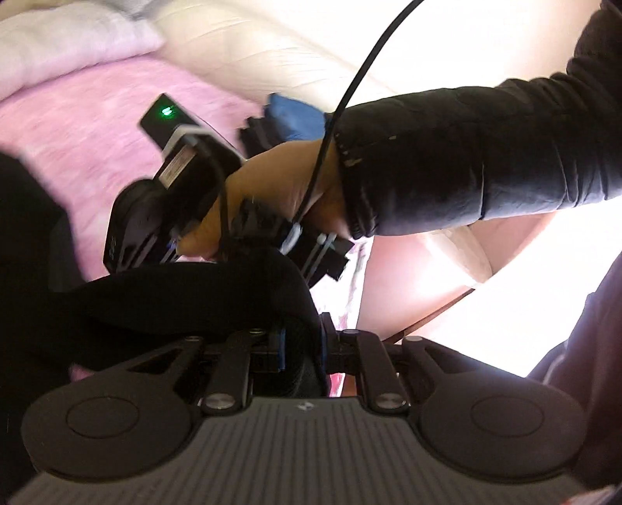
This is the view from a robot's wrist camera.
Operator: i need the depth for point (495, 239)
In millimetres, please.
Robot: It's about 813 mm away.
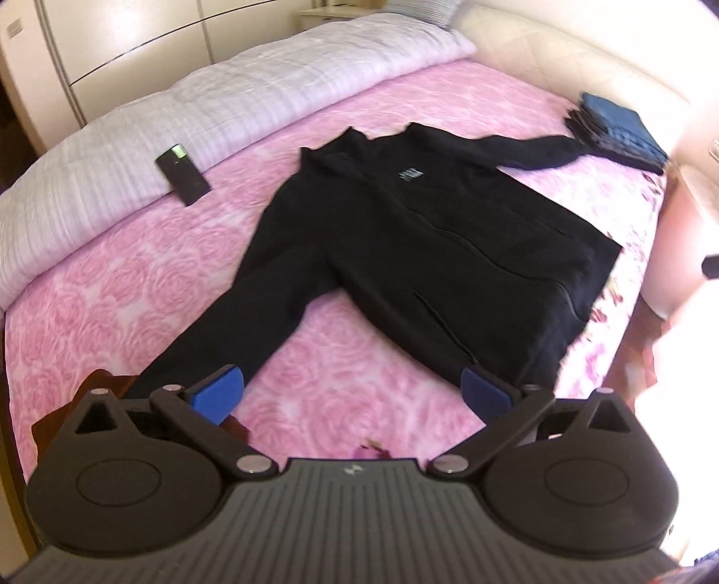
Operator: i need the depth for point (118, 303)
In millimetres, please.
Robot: It's about 536 mm away.
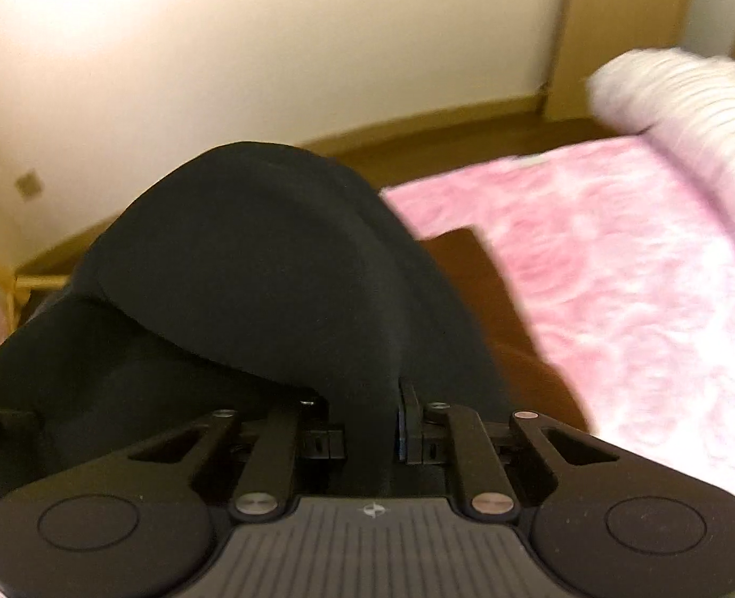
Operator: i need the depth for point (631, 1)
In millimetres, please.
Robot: It's about 983 mm away.
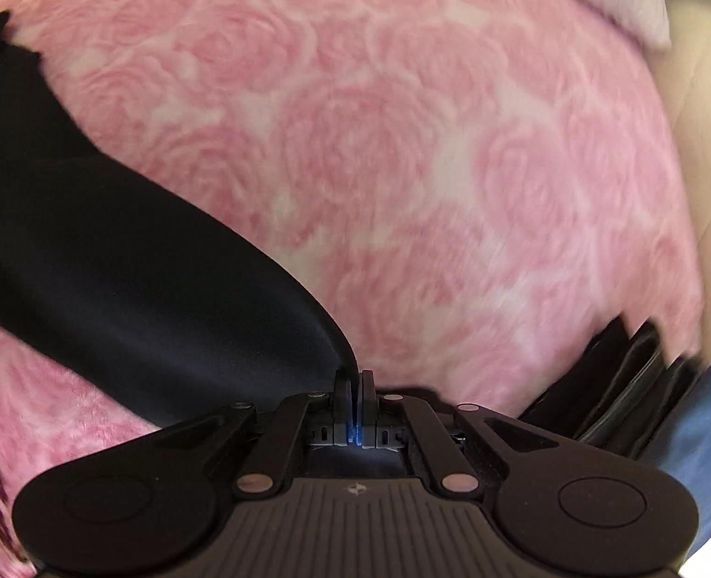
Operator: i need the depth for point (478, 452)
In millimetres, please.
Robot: It's about 70 mm away.
